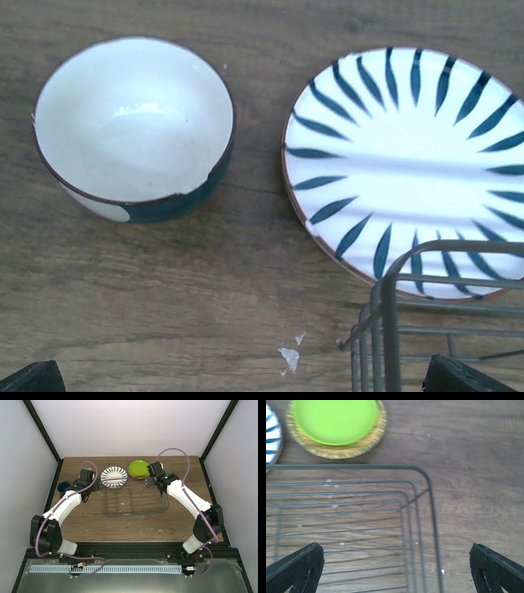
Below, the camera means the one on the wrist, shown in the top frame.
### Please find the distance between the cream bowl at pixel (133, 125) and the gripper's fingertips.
22.6 centimeters.

